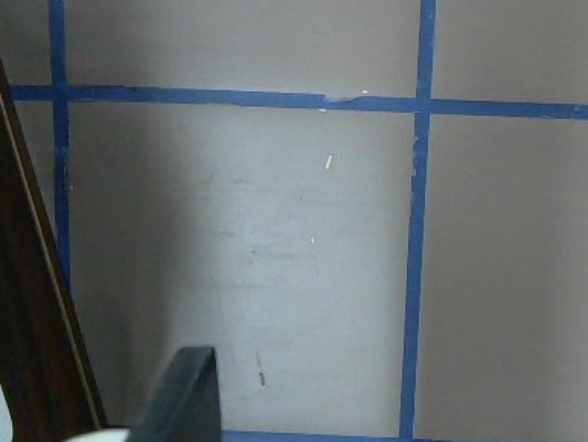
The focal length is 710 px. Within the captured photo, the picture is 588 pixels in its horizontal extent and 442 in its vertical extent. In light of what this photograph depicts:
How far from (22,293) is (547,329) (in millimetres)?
335

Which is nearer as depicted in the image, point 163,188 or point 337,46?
point 337,46

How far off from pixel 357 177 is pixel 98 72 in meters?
0.18

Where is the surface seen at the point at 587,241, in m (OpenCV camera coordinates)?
(0.194, 0.014, 0.455)

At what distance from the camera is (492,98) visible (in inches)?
17.51

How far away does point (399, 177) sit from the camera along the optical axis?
1.519ft

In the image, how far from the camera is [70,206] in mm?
495

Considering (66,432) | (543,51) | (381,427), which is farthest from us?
(381,427)

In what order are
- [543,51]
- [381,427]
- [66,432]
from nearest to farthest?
[543,51], [66,432], [381,427]

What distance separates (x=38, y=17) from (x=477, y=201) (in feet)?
1.01

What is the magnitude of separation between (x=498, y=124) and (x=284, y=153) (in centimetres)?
14.1

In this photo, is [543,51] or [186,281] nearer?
[543,51]

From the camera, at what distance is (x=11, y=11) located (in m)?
0.47

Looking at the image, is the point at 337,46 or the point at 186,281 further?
the point at 186,281

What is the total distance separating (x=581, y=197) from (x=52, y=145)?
0.35 m

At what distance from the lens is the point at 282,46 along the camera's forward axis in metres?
0.46

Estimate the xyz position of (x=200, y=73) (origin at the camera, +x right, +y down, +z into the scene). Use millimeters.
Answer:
(-60, -95, 467)

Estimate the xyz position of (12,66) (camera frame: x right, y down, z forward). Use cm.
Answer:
(-18.0, -10.0, 48.1)

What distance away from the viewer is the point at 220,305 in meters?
0.50

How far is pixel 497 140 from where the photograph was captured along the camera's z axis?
0.45 m

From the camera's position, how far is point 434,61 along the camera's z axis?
445 millimetres

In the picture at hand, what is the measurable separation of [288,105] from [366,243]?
0.10 meters

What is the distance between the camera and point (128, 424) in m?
0.52
